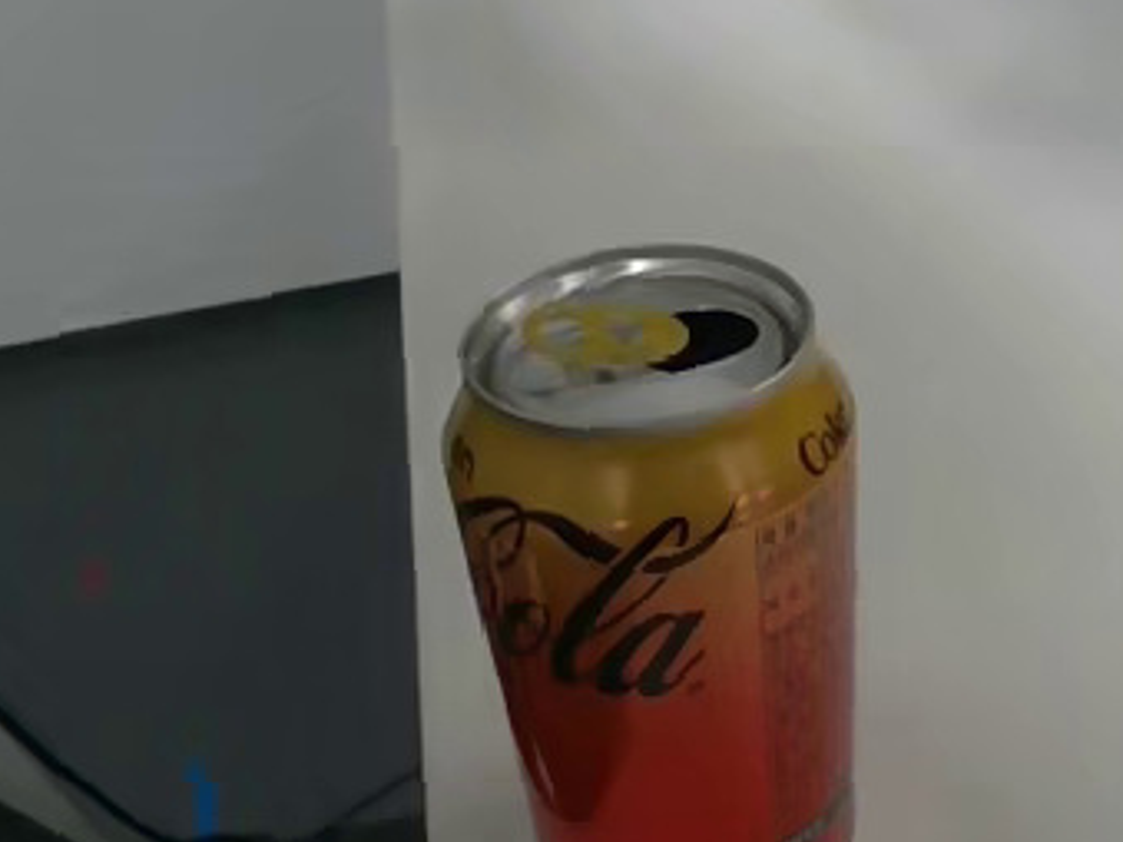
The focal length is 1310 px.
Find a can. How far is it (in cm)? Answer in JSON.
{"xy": [657, 515], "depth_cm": 18.1}
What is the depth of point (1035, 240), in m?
0.468
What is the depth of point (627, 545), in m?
0.183
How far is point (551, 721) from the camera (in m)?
0.213
